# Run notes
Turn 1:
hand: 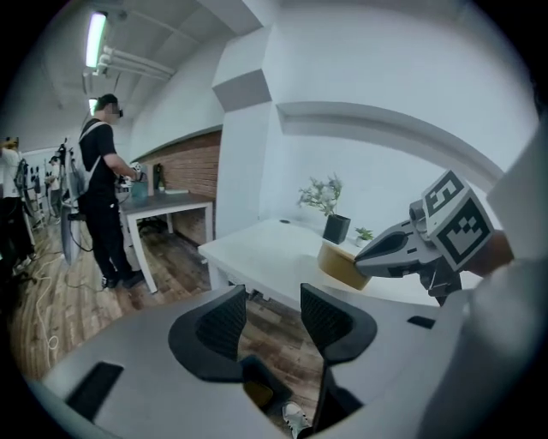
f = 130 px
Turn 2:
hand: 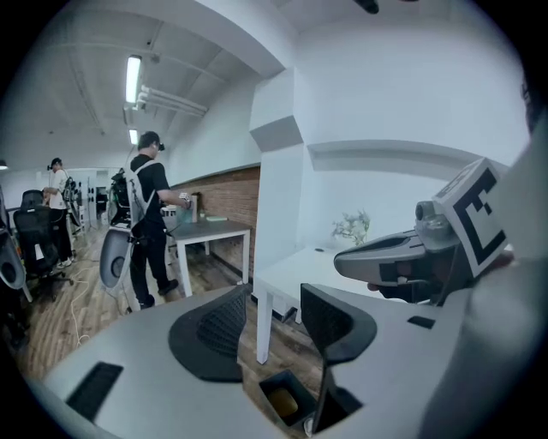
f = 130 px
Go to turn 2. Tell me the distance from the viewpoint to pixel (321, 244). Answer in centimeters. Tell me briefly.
Estimated at 98.0 cm.
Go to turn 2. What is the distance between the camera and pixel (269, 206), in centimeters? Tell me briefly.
Pixel (269, 206) sits about 105.9 cm away.
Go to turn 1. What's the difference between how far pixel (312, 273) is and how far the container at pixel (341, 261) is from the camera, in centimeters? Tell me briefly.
About 14.5 cm.
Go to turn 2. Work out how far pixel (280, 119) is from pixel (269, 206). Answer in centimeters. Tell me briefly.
approx 64.9 cm
